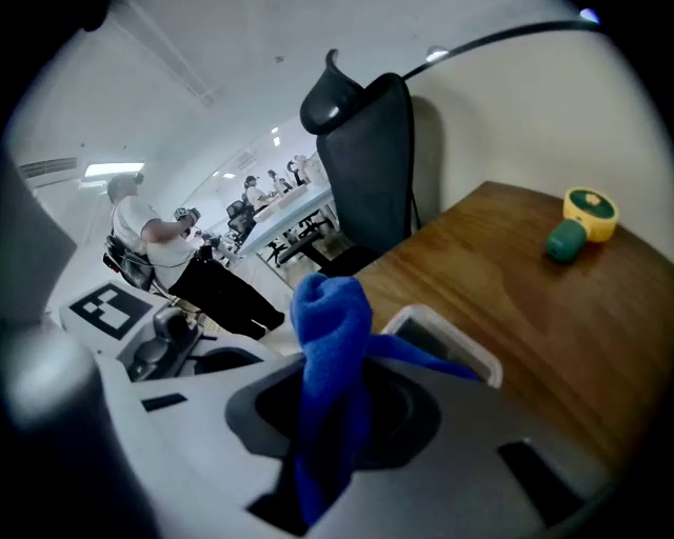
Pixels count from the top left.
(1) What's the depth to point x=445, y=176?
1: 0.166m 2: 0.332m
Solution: 2
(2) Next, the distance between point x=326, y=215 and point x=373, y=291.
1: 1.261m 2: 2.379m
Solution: 2
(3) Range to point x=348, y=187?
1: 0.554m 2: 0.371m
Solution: 1
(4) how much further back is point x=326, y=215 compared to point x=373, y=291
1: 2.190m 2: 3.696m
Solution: 1
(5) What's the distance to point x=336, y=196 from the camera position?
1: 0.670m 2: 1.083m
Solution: 1
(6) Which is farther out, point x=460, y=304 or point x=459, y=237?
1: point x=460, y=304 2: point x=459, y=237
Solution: 2
